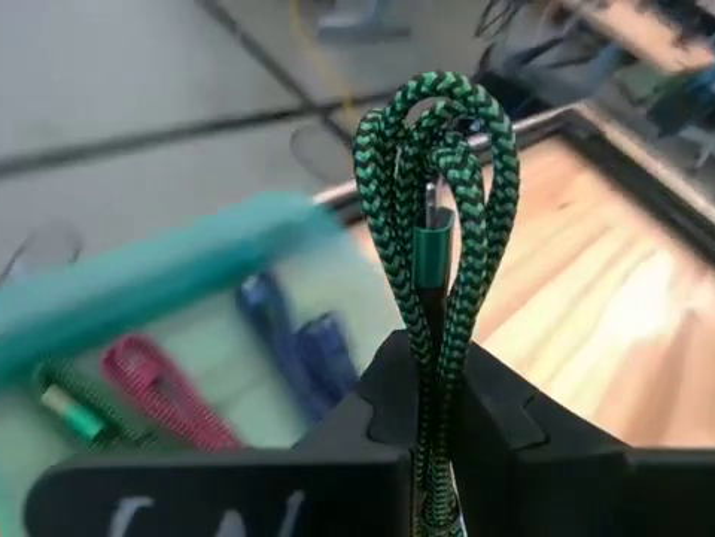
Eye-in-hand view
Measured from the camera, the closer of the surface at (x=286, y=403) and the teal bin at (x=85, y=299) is the teal bin at (x=85, y=299).
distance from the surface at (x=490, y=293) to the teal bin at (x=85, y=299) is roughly 281 mm
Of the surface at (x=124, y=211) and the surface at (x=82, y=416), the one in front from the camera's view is the surface at (x=82, y=416).
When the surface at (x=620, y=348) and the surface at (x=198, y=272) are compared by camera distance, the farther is the surface at (x=620, y=348).
